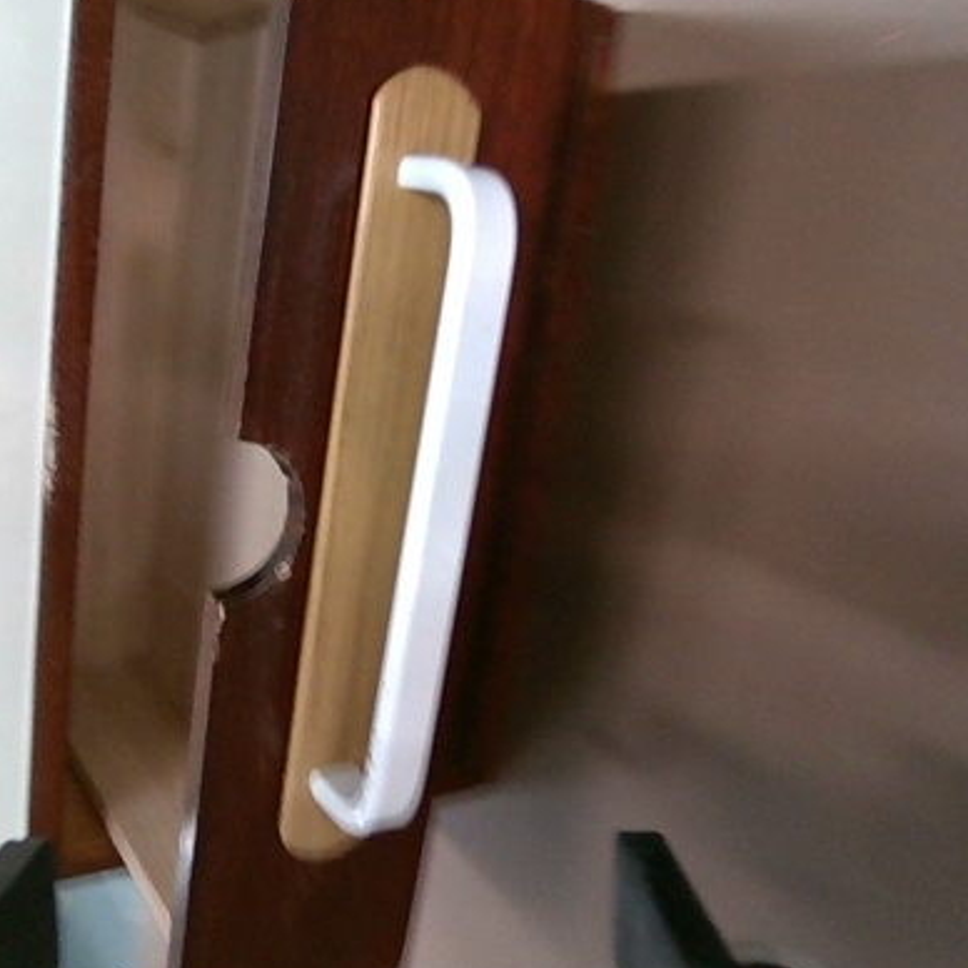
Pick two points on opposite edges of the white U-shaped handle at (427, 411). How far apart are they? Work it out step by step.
True size ≈ 16.9 cm
Opposite edges: (367, 834), (464, 162)
Size in the image = √((464 − 367)² + (834 − 162)²) = 679 px
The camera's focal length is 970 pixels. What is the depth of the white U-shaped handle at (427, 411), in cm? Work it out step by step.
Distance = focal length × true size ÷ size in the image = 970 × 16.9 ÷ 679 = 24.1 cm
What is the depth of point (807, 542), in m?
0.309
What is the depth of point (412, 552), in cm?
23.7
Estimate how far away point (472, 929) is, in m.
0.463
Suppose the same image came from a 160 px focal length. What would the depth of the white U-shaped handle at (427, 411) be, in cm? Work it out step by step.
Distance = focal length × true size ÷ size in the image = 160 × 16.9 ÷ 679 = 4.0 cm
